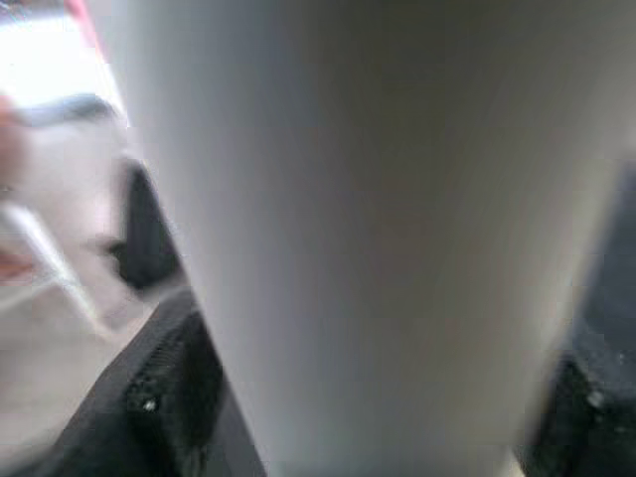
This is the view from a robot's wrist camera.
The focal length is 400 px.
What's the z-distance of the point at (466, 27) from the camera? 3.3 centimeters
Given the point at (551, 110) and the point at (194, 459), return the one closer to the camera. The point at (551, 110)
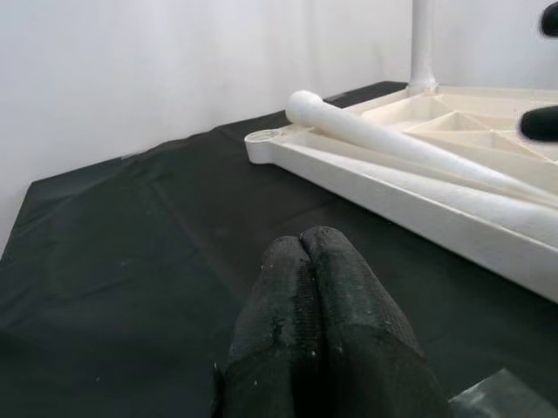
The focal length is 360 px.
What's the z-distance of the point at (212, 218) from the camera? 39.0 centimeters
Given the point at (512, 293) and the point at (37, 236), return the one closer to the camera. The point at (512, 293)
